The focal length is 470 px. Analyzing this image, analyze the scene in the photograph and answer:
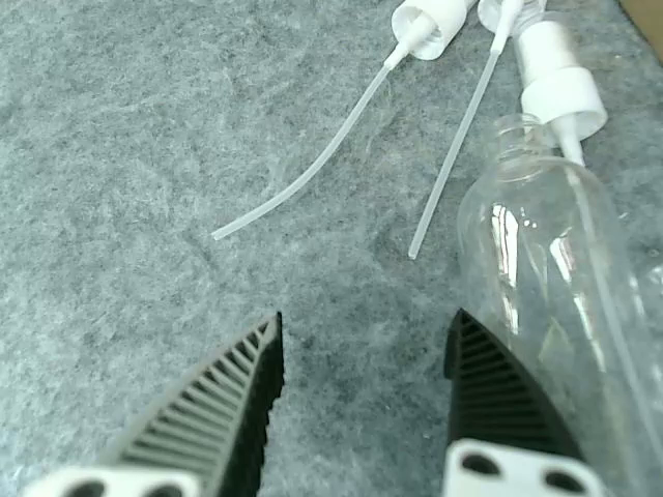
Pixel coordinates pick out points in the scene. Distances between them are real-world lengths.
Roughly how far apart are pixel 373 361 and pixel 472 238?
4.9 cm

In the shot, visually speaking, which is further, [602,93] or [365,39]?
[365,39]

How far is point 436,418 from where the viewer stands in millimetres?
140

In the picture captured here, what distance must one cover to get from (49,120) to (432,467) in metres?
0.200

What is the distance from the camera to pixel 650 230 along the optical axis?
0.480ft

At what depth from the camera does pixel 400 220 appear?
0.527 feet

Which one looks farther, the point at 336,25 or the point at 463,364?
the point at 336,25

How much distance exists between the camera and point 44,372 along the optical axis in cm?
16.4

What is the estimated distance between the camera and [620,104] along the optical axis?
16.0 centimetres

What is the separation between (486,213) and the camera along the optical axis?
0.140 metres

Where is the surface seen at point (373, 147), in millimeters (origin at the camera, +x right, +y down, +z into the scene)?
(16, -37, 171)

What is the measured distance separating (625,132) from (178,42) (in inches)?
6.92

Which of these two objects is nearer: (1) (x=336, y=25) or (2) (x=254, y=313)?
(2) (x=254, y=313)

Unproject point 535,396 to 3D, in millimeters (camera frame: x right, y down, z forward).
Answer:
(39, 28, 90)

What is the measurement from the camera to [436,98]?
17.2cm

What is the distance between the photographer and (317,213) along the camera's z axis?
16.6 centimetres

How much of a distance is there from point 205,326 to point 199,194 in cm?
5.1
